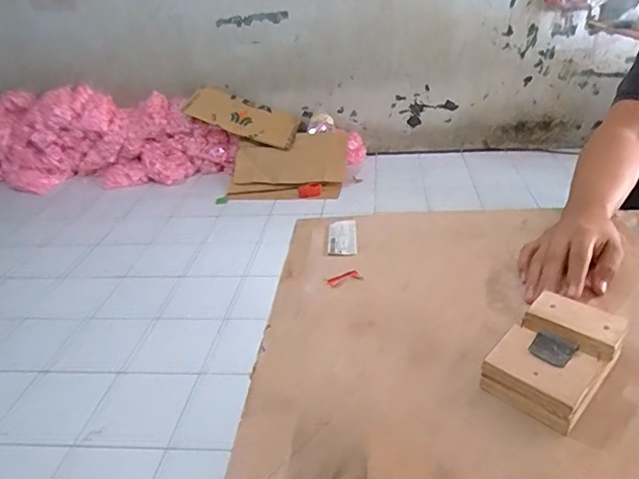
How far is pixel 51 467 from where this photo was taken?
1.507 meters

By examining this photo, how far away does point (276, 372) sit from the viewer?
17.86 inches

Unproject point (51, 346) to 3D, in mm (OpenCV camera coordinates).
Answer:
(-1134, 456, 2073)

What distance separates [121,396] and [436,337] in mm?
1600

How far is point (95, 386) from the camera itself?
1.817 metres

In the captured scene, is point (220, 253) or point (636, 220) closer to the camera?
point (636, 220)

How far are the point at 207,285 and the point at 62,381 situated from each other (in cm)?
68.1

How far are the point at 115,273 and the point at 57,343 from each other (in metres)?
0.442

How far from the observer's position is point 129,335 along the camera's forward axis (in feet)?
6.720

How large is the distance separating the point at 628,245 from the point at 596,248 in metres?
0.098

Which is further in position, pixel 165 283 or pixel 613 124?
pixel 165 283

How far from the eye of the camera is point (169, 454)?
148.8cm

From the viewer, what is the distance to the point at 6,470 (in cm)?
155.6

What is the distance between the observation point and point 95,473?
1473 millimetres

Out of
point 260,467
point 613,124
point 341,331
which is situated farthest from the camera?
point 613,124

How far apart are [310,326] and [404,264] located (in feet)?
0.528

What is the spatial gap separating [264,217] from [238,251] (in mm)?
346

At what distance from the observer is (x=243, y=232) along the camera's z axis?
2581 millimetres

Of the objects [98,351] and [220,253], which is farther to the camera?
[220,253]

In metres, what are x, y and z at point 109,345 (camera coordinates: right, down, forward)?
(-0.874, 0.442, 2.021)

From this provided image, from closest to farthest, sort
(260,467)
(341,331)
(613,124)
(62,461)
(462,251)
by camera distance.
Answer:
(260,467), (341,331), (462,251), (613,124), (62,461)

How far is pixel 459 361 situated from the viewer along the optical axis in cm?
44.3

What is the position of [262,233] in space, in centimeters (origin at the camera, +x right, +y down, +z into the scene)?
(-30.4, -3.1, 256.3)
